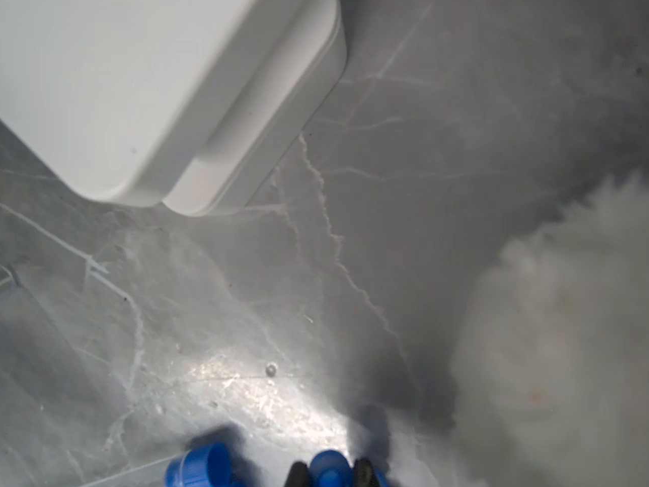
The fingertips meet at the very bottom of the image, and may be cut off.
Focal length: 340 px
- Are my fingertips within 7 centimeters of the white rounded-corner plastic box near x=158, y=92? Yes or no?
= no
